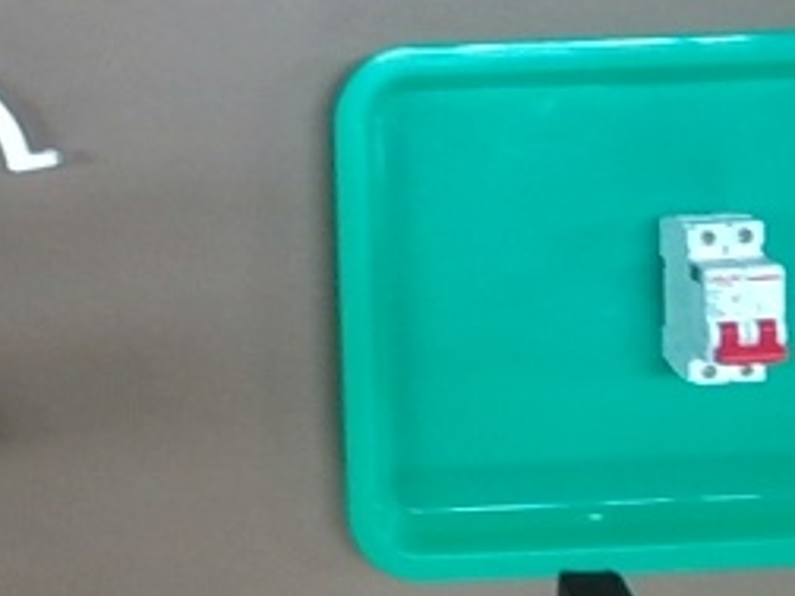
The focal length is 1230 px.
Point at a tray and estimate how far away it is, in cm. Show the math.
Location: (525, 338)
Edges: (677, 35), (700, 567)
Apparent size = √((700 - 677)² + (567 - 35)²) = 532 px
Actual size ≈ 26.4 cm
Depth = focal length × actual size / apparent size = 1230 × 26.4 / 532 = 61.0 cm
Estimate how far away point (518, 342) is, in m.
0.62
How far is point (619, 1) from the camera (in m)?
0.60
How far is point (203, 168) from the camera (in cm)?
60.6
